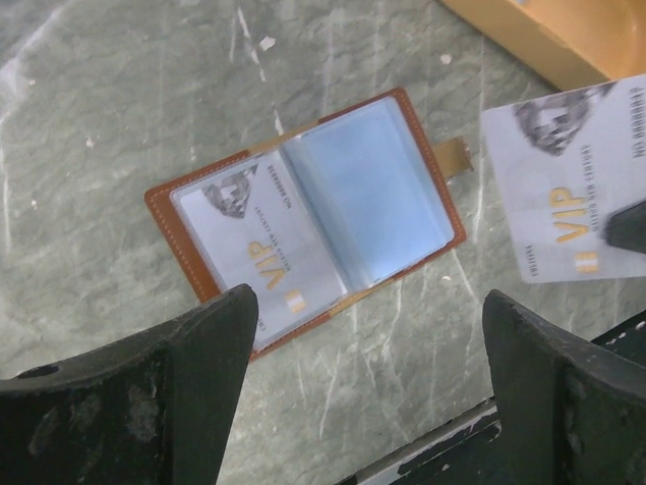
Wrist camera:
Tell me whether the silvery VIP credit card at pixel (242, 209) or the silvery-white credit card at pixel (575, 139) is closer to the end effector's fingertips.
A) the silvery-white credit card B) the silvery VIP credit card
A) the silvery-white credit card
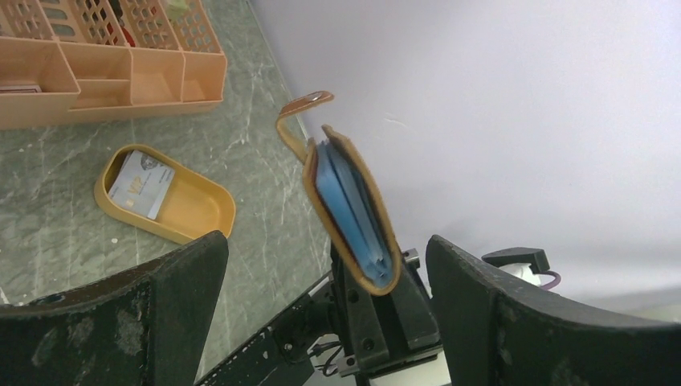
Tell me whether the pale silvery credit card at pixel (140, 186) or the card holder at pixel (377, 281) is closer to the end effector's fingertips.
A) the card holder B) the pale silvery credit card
A) the card holder
